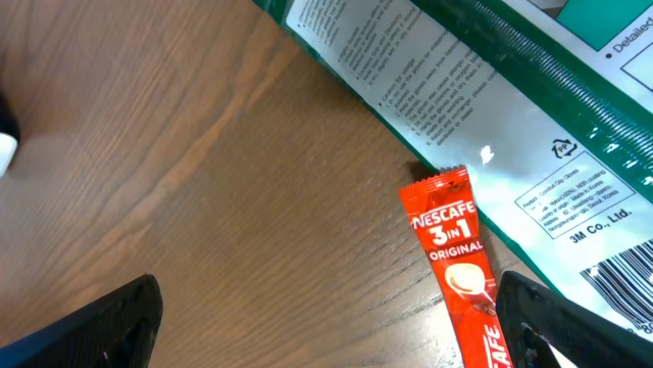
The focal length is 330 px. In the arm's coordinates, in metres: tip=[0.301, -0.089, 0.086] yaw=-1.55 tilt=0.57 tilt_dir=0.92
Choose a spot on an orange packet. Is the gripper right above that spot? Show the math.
Orange packet: pixel (439, 198)
Where the gripper would land: (404, 232)
Error right in the picture ≈ 0.019 m
Error up in the picture ≈ 0.022 m
Picture right, in the arm's axes = (cos(yaw), sin(yaw)) = (cos(-1.55), sin(-1.55)) = (0.021, -1.000)
Picture up, in the arm's axes = (-sin(yaw), cos(yaw)) = (1.000, 0.021)
Move = error right · picture right + error up · picture up = 0.019 · (0.021, -1.000) + 0.022 · (1.000, 0.021) = (0.022, -0.019) m
New position = tip + move = (0.301, -0.089) + (0.022, -0.019) = (0.323, -0.108) m
Distance to move = √(0.022² + (-0.019)²) = 0.029 m
Lined up (within 0.02 m)? 0.029 ≥ 0.02, so no
